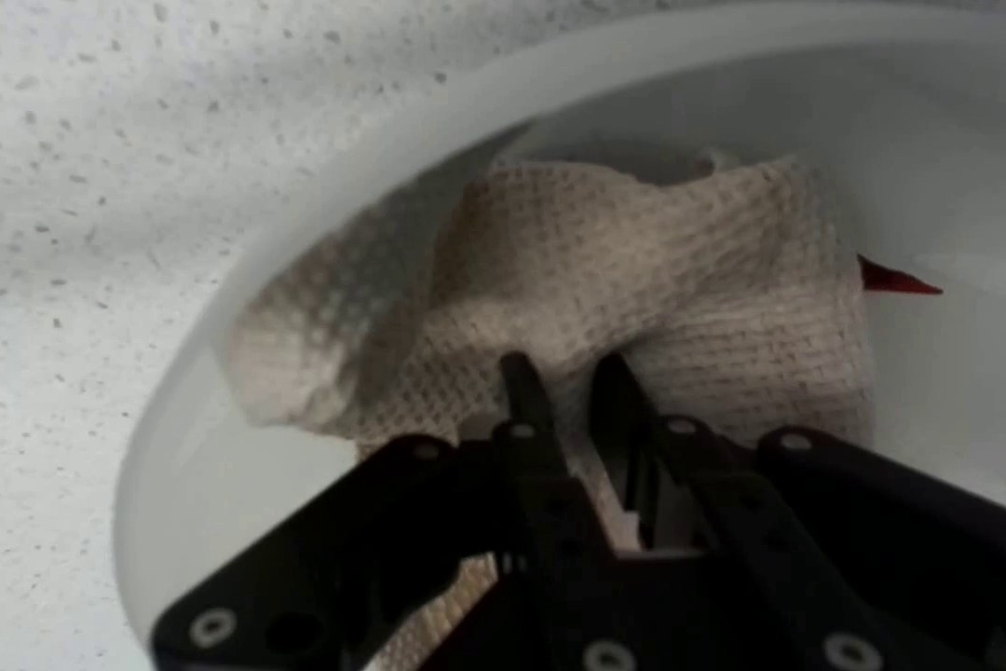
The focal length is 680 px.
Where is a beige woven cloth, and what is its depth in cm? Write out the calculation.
Pixel: (579, 264)
Endpoints: (230, 361), (869, 351)
Apparent size = √((869 - 230)² + (361 - 351)²) = 639 px
Real size ≈ 13.8 cm
Distance = focal length · real size / apparent size = 680 · 13.8 / 639 = 14.7 cm
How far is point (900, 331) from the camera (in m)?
0.191
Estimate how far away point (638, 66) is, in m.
0.146
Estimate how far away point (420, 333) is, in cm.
15.3
